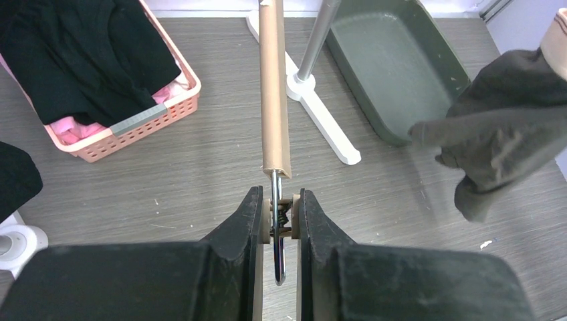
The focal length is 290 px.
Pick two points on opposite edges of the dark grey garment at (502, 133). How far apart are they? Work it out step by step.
Physical span ≈ 14.0 cm
Edge pixels: (466, 89), (533, 171)
Apparent span = √((533 - 466)² + (171 - 89)²) = 106 px
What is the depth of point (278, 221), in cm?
13.0
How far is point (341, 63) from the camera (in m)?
0.590
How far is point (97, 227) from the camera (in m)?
0.425
